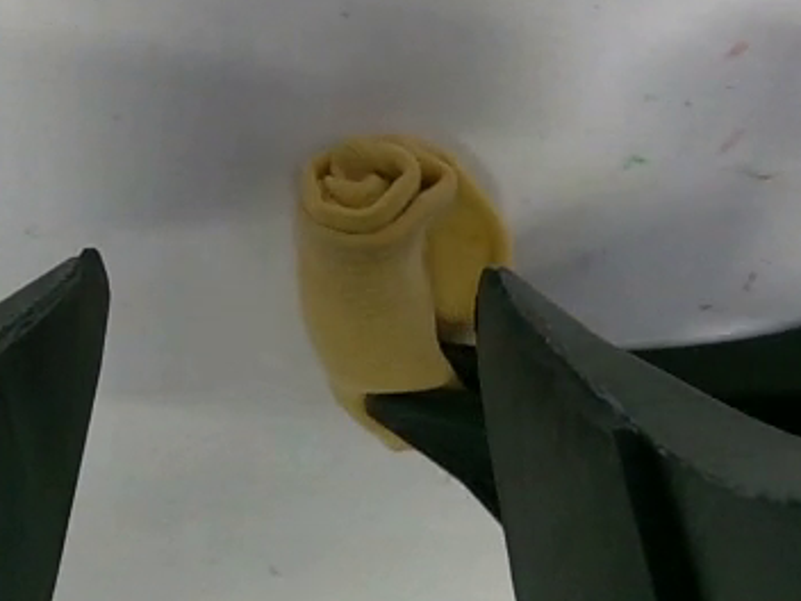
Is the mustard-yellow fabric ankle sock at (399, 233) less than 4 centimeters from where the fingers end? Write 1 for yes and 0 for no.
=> 0
